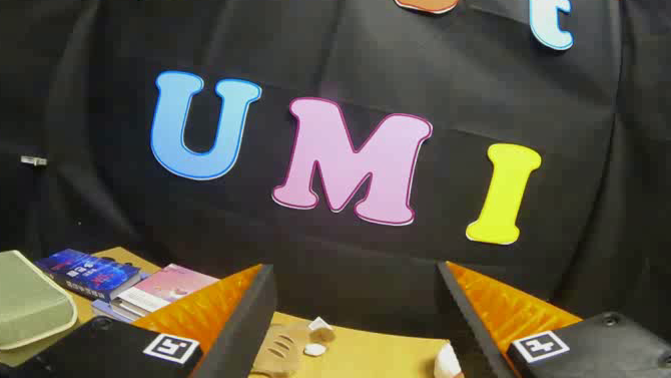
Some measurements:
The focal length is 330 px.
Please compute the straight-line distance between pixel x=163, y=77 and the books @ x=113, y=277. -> Approx. 25.6 in
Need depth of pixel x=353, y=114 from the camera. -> Approx. 31.5 in
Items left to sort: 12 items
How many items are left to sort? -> There are 12 items left to sort.
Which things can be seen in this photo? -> There are colourful cut-out letters, a black backdrop, books, a pale green object, small shell-like items, a yellowish surface and two gripper fingers.
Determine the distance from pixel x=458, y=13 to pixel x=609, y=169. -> Approx. 28.1 in
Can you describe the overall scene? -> A two-fingered gripper with orange pads and black-and-white square markers reaches over a yellowish surface holding books, a pale green object and some small shell-like items. Behind it hangs a black backdrop decorated with colourful cut-out letters.
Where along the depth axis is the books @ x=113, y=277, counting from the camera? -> Approx. 24.4 in
